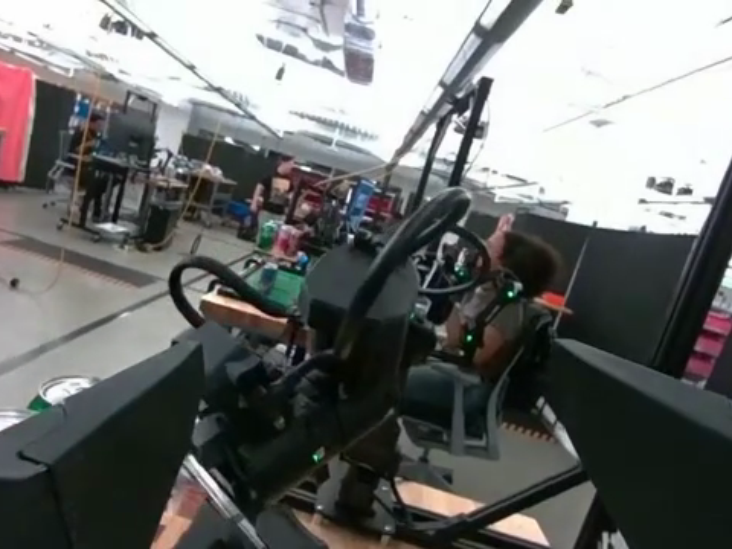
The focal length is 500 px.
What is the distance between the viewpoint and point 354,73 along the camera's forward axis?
204.88 inches

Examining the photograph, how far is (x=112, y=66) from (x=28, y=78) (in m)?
0.831

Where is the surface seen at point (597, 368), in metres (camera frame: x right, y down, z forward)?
(0.042, 0.017, 0.093)

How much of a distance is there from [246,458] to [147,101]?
18.889 feet

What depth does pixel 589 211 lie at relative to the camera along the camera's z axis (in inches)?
195.54

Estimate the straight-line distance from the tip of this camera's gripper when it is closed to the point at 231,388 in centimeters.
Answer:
14.4

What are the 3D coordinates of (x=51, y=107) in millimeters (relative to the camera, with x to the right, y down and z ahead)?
(-3452, -1833, 5185)

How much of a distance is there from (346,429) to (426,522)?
0.596 m

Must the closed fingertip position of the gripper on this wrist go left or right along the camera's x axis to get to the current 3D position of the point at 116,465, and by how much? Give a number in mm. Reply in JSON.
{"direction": "left", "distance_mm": 40}

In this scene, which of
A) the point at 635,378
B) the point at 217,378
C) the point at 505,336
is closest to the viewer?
the point at 635,378

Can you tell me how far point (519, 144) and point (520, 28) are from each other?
2640 mm

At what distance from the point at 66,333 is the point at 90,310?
0.482 meters

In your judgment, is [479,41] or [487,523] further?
[479,41]

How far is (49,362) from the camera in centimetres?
263.1

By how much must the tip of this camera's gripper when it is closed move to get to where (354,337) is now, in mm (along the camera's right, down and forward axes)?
(-10, 13, 151)

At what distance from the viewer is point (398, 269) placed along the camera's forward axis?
0.278 metres

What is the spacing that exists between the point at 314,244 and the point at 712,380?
2.222 metres

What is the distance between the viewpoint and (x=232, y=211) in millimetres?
5636

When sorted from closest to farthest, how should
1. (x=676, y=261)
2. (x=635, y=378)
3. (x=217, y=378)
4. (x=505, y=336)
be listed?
(x=635, y=378), (x=217, y=378), (x=505, y=336), (x=676, y=261)

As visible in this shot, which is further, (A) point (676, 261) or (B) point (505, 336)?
(A) point (676, 261)

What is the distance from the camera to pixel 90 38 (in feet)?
16.309

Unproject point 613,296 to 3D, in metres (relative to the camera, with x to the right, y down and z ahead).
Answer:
(1.837, 0.165, 3.772)

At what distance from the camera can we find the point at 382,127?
532.2 centimetres

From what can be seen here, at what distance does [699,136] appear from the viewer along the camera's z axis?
4.214 m

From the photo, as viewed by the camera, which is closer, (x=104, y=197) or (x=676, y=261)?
(x=676, y=261)

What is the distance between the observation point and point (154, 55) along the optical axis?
5.114m

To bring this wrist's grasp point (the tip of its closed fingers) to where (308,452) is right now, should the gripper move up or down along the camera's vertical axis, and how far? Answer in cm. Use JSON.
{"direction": "down", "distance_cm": 7.9}
